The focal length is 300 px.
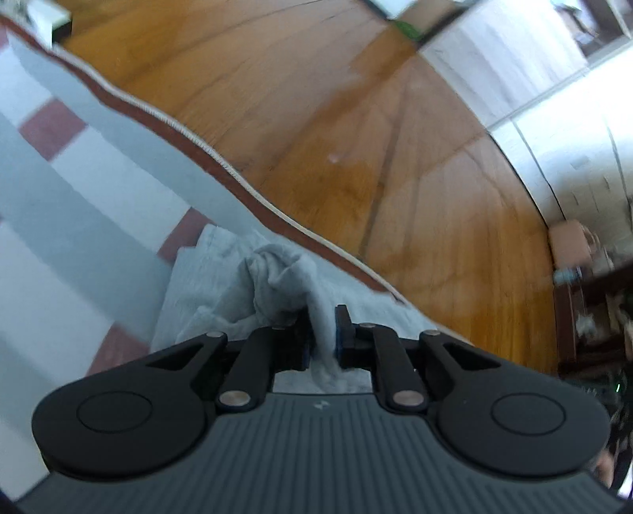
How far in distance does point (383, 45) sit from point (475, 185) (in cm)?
49.8

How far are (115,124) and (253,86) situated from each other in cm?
19.3

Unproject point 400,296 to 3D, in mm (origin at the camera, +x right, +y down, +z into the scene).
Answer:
(103, 60, 352)

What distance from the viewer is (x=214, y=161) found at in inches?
10.43

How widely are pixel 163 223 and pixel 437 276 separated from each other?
1.244ft

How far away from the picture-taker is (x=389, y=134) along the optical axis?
493mm

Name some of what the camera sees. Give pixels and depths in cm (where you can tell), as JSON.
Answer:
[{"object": "checked blanket", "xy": [80, 190], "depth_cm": 17.7}, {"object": "light grey garment", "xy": [272, 276]}]

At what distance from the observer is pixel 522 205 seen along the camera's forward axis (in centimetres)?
103.7

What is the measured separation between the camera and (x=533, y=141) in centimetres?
101.4

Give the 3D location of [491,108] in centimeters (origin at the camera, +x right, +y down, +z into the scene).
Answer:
(74.9, -60.6, 99.5)

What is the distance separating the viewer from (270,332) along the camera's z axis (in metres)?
0.097

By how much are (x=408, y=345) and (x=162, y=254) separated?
0.642ft

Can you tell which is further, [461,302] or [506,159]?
[506,159]

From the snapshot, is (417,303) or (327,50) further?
(327,50)

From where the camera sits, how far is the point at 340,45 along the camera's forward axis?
0.537 meters

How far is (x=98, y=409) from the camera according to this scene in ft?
0.152

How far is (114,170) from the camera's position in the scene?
20.1 centimetres

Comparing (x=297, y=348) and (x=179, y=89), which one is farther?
(x=179, y=89)
